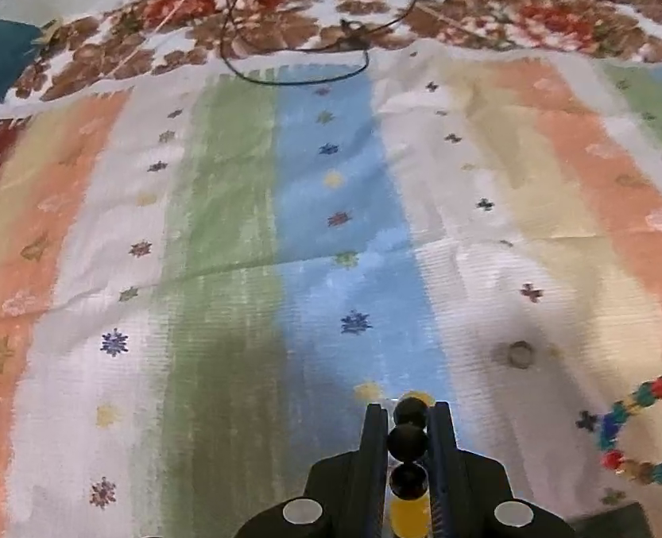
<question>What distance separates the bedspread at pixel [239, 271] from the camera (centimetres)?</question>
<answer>39.9 cm or so.</answer>
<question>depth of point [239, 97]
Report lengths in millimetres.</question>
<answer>600 mm.</answer>
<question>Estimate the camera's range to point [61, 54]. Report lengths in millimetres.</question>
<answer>Point [61, 54] sits about 731 mm away.</answer>
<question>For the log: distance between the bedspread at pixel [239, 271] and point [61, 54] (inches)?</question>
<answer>Around 26.3 in.</answer>
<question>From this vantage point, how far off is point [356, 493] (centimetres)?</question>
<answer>Roughly 8.3 cm from the viewpoint.</answer>
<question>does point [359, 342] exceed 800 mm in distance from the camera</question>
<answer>no</answer>
